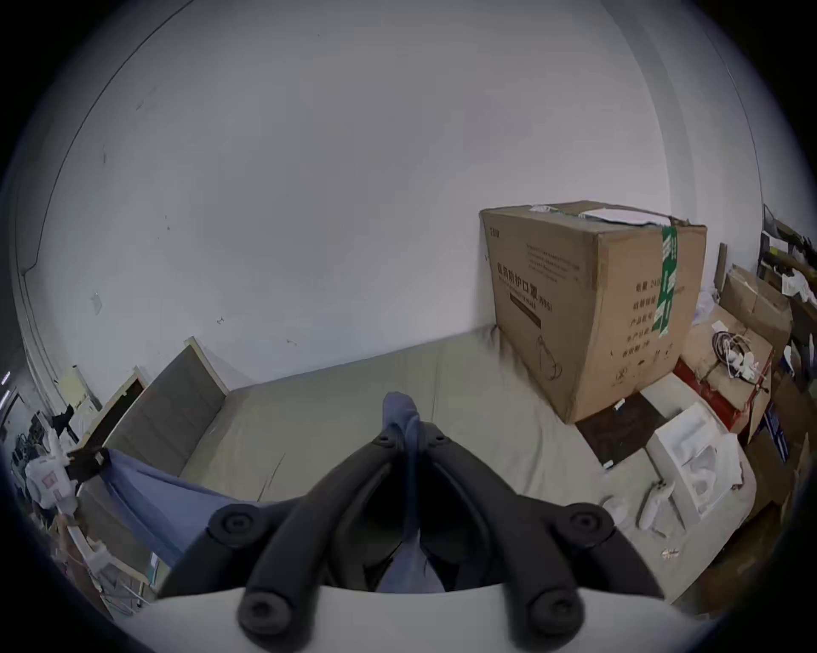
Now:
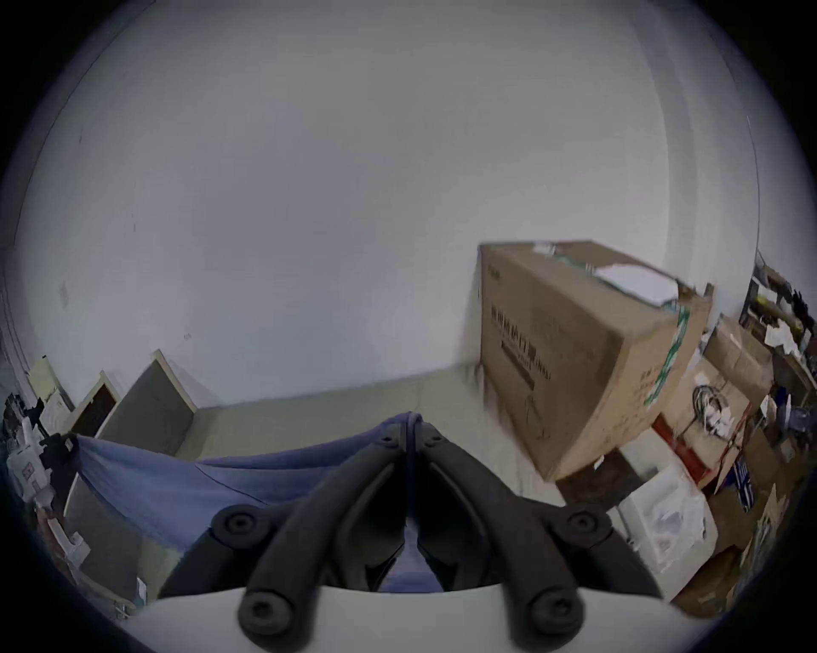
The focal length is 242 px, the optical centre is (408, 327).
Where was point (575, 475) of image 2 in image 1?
[595, 416]
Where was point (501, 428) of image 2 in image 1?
[518, 379]
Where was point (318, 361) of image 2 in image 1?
[343, 333]
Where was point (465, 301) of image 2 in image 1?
[475, 266]
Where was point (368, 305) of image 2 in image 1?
[386, 274]
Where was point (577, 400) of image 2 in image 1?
[576, 318]
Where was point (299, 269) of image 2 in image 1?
[323, 246]
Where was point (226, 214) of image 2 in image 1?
[255, 204]
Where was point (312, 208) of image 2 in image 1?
[330, 192]
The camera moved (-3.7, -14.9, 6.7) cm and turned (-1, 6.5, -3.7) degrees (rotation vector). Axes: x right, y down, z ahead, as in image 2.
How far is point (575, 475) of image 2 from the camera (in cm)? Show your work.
In image 1: (595, 416)
Lens distortion: too large to triangulate
Estimated depth ≈ 49.9 cm
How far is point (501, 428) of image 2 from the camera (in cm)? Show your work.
In image 1: (518, 379)
Lens distortion: too large to triangulate
Estimated depth ≈ 70.7 cm
